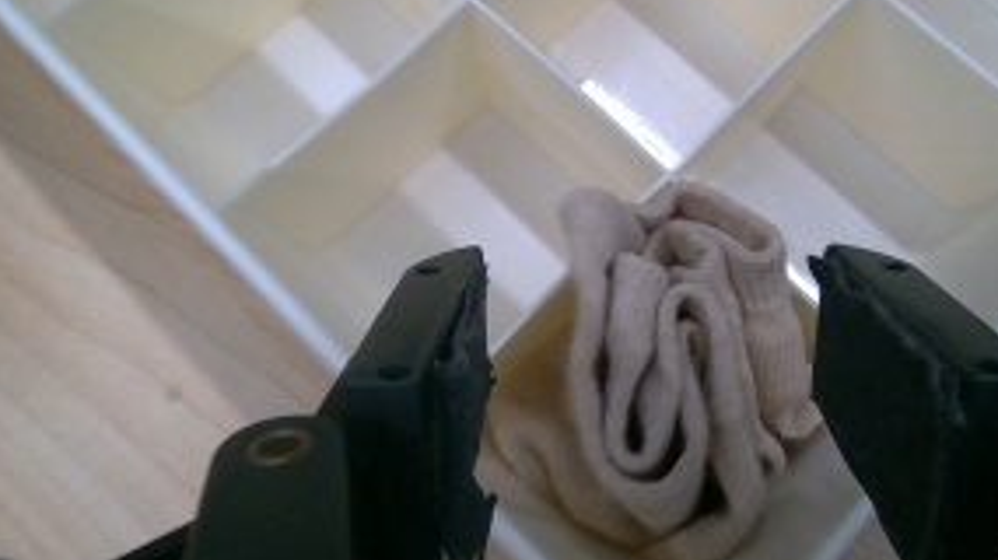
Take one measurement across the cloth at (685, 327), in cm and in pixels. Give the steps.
Physical size ≈ 6.2 cm
Edge pixels: (613, 542), (729, 200)
Size in pixels = √((729 − 613)² + (542 − 200)²) = 361 px
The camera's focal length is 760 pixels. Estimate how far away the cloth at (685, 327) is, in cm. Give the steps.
Depth = focal length × physical size ÷ size in pixels = 760 × 6.2 ÷ 361 = 13.1 cm
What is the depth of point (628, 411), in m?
0.124
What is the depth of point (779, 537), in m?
0.119
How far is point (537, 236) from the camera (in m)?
0.195
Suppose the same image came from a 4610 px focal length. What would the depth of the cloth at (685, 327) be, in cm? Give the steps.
Depth = focal length × physical size ÷ size in pixels = 4610 × 6.2 ÷ 361 = 79.2 cm
